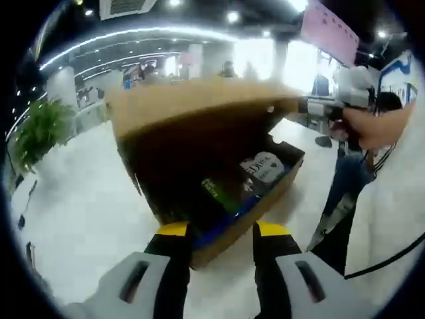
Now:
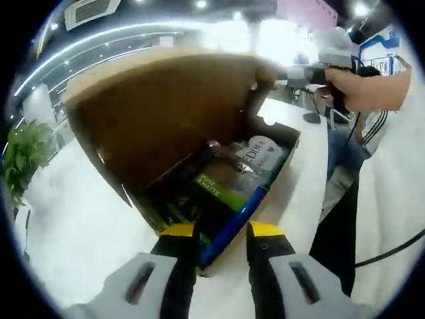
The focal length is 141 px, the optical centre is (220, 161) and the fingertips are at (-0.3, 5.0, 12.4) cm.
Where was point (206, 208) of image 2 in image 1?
[204, 206]
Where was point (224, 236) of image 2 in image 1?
[216, 231]
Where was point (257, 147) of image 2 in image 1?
[261, 162]
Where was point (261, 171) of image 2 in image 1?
[260, 183]
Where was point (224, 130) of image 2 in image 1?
[236, 145]
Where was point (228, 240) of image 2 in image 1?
[218, 236]
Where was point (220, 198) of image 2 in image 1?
[218, 199]
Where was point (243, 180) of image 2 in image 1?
[242, 188]
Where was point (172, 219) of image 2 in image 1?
[173, 213]
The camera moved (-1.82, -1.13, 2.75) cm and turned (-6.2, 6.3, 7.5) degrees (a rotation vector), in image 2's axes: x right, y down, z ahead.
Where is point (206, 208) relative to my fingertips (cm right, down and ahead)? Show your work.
Match in image 1: (204, 206)
Lens distortion: small
With the camera's turn undone = (204, 206) rotated by (6.2, -6.3, -7.5) degrees = (194, 193)
Shift in y = 193 - 208 = -15 px
Pixels from centre = 193 - 161 = 32 px
Depth = (focal length * move down - pixels from centre * move ahead) / shift = (141 * (-1.13) - 32 * 2.75) / (-15) = (-159.33 - 88) / (-15) = -247.33 / (-15) = 16.5 cm
Right of the camera ~ -1.7 cm
Down from the camera ~ 5.7 cm
From the fingertips = (right, down, depth) - fingertips = (-1.7, 5.7, 16.5) - (-0.3, 5.0, 12.4) = (-1.4, 0.7, 4.1) cm
Between the fingers? no
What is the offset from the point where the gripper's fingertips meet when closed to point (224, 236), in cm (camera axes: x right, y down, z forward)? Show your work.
Match in image 1: (216, 231)
Lens distortion: small
With the camera's turn undone = (216, 231) rotated by (6.2, -6.3, -7.5) degrees = (209, 214)
Shift in y = 214 - 236 = -22 px
Pixels from centre = 214 - 161 = 53 px
Depth = (focal length * move down - pixels from centre * move ahead) / shift = (141 * (-1.13) - 53 * 2.75) / (-22) = (-159.33 - 145.75) / (-22) = -305.08 / (-22) = 13.9 cm
Right of the camera ~ 0.5 cm
Down from the camera ~ 8.2 cm
From the fingertips = (right, down, depth) - fingertips = (0.5, 8.2, 13.9) - (-0.3, 5.0, 12.4) = (0.8, 3.2, 1.5) cm
Between the fingers? no
